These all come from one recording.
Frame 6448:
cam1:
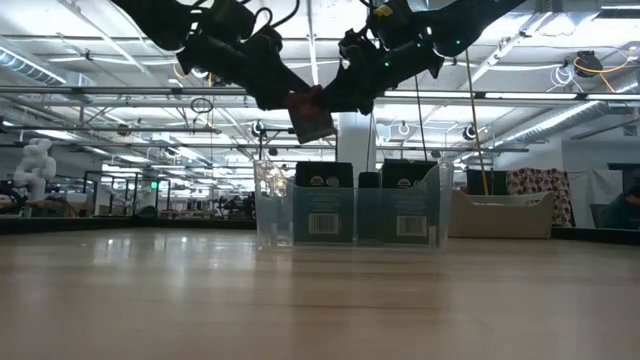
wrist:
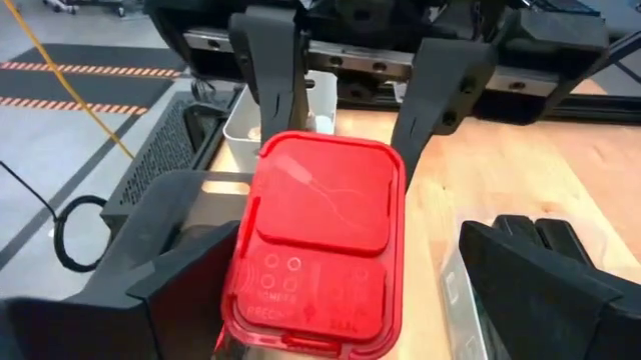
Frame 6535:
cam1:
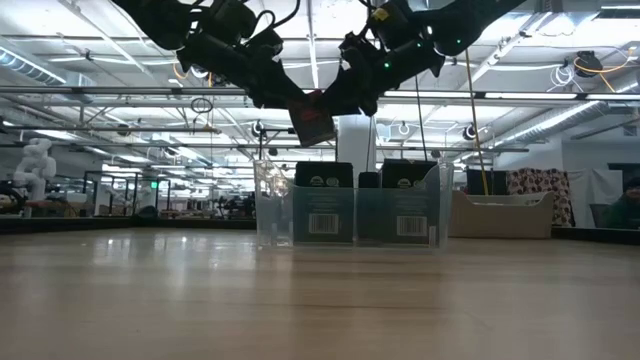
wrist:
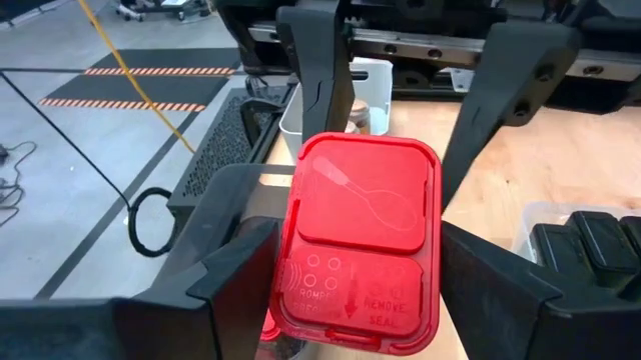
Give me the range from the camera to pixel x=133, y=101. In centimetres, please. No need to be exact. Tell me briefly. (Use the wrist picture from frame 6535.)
247 cm or so.
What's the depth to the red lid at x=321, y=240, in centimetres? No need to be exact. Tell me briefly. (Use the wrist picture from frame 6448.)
The red lid at x=321, y=240 sits about 9 cm away.
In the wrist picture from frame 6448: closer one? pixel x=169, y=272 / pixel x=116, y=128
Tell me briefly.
Pixel x=169, y=272 is closer to the camera.
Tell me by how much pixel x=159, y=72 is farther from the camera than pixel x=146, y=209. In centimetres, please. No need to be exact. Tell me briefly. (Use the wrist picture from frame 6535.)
I'd say 127 cm.
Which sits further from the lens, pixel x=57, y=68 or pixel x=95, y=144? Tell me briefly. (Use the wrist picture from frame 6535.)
Farther: pixel x=57, y=68
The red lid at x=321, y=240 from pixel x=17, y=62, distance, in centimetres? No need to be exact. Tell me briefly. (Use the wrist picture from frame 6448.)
Best guess: 380 cm.
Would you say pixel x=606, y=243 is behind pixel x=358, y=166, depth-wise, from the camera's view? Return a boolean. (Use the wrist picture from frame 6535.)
True
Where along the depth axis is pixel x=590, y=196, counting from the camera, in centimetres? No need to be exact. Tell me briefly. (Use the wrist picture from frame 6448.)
Roughly 44 cm from the viewpoint.
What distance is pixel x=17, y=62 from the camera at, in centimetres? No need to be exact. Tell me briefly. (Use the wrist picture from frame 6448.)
It's roughly 270 cm from the lens.
